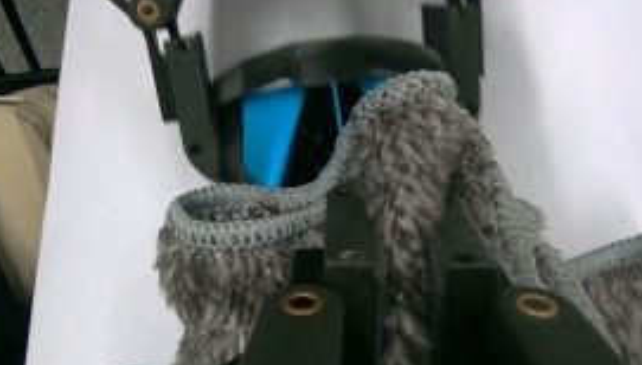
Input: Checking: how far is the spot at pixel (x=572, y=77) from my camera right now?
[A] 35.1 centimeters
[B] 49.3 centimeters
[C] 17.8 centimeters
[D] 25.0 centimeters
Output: C
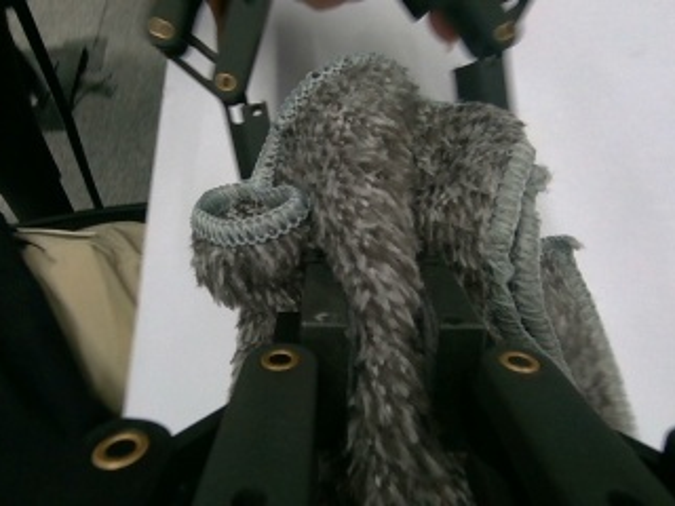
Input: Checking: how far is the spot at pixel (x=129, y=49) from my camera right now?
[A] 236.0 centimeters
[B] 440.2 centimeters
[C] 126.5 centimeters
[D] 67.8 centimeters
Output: C
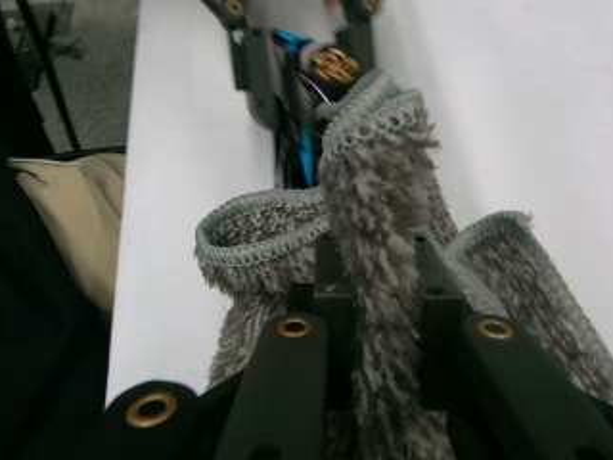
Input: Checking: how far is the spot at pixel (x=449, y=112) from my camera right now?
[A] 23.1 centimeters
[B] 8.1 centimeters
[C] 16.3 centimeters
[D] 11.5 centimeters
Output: A
